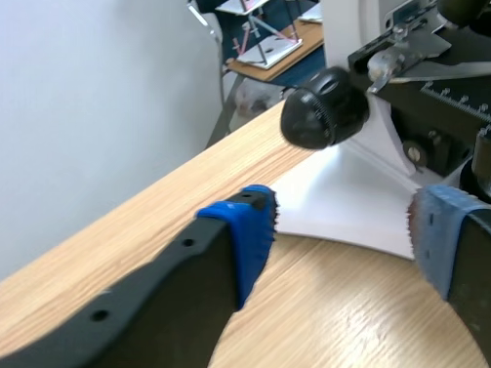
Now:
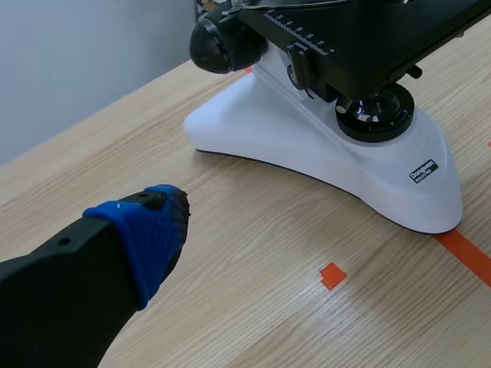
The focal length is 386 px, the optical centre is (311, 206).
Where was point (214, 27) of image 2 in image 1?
[313, 99]
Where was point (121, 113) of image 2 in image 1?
[173, 189]
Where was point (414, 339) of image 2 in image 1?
out of view
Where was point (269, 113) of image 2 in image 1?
[368, 191]
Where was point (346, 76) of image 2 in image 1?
out of view
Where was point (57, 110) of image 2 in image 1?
[83, 176]
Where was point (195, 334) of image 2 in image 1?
out of view
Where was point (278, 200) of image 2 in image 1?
[379, 291]
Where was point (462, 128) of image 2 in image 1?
out of view
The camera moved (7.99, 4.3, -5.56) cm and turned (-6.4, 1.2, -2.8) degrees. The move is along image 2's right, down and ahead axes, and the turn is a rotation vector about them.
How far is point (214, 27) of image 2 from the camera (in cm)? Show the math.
Same point in image 1: (313, 99)
Lens distortion: small
With the camera's turn undone = (313, 99) rotated by (6.4, -1.2, 2.8) degrees = (311, 51)
Parallax in x = 311 − 214 = 97 px
Pixels from centre = 311 − 311 = 0 px
Depth = (focal length × move right − pixels from centre × move ahead) ÷ parallax = (386 × 7.99 − 0 × (-5.56)) ÷ 97 = (3084.14 − 0) ÷ 97 = 3084.14 ÷ 97 = 31.8 cm
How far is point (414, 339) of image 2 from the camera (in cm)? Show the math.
Same point in image 1: out of view, so can't triangulate
Depth by eye ≈ 29.2 cm
